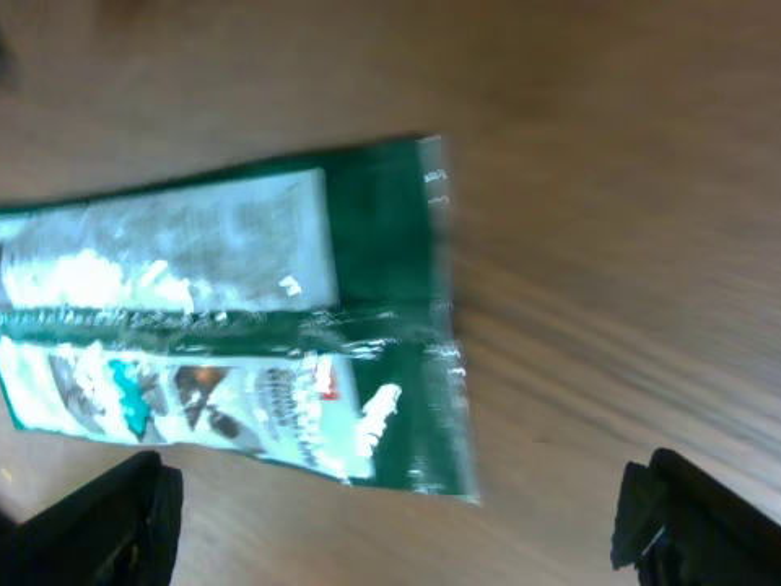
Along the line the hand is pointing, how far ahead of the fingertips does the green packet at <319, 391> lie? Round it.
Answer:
approx. 0.11 meters
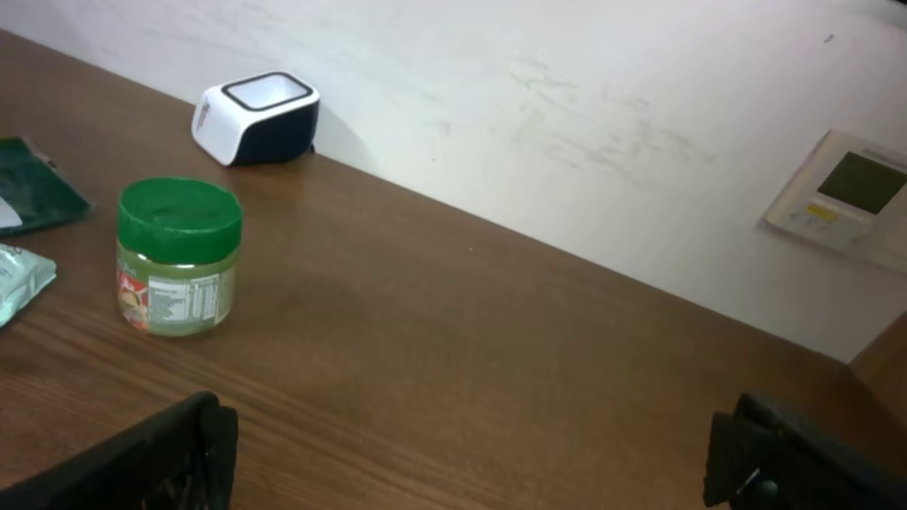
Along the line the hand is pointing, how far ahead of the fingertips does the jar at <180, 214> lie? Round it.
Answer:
approx. 0.18 meters
